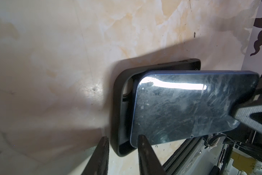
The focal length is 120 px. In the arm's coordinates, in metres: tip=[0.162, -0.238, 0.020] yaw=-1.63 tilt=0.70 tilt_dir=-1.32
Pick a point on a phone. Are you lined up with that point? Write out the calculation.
Phone: at (185, 108)
Going straight down, the gripper lands at: (117, 141)
Offset right in the image ~ 0.063 m
Offset up in the image ~ 0.016 m
Image right, in the arm's axes = (cos(yaw), sin(yaw)) = (cos(-1.63), sin(-1.63)) = (-0.059, -0.998)
Image up, in the arm's axes = (-sin(yaw), cos(yaw)) = (0.998, -0.059)
Move = offset right * image right + offset up * image up = 0.063 * (-0.059, -0.998) + 0.016 * (0.998, -0.059) = (0.012, -0.064) m
Goal = tip + move = (0.162, -0.238) + (0.012, -0.064) = (0.174, -0.302) m
Distance to move = sqrt(0.012**2 + (-0.064)**2) = 0.065 m
Lined up (within 0.02 m)? 0.065 >= 0.02, so no
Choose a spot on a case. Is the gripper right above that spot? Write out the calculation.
Case: at (119, 114)
Going straight down, the gripper lands at: (117, 141)
Offset right in the image ~ 0.002 m
Offset up in the image ~ 0.022 m
Image right, in the arm's axes = (cos(yaw), sin(yaw)) = (cos(-1.63), sin(-1.63)) = (-0.059, -0.998)
Image up, in the arm's axes = (-sin(yaw), cos(yaw)) = (0.998, -0.059)
Move = offset right * image right + offset up * image up = 0.002 * (-0.059, -0.998) + 0.022 * (0.998, -0.059) = (0.022, -0.003) m
Goal = tip + move = (0.162, -0.238) + (0.022, -0.003) = (0.184, -0.241) m
Distance to move = sqrt(0.022**2 + (-0.003)**2) = 0.022 m
Lined up (within 0.02 m)? 0.022 >= 0.02, so no
